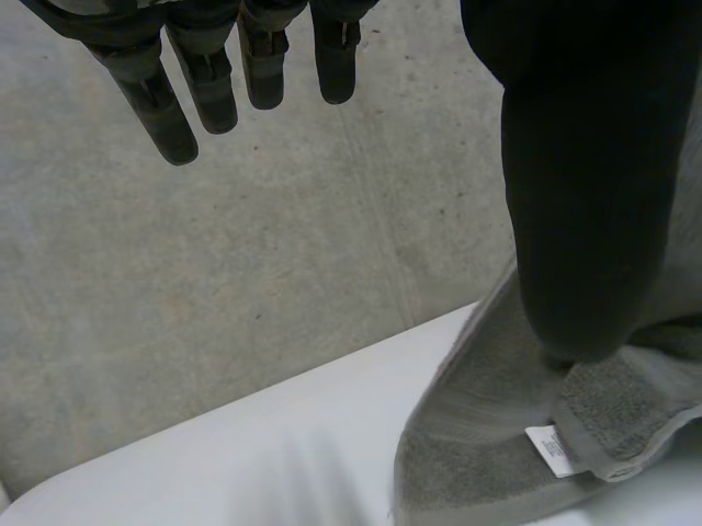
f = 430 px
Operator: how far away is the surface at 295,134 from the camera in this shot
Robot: 589mm.
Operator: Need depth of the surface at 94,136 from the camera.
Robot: 526mm.
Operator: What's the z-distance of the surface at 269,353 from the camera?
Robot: 606mm.
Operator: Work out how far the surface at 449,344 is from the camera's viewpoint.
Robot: 563mm.
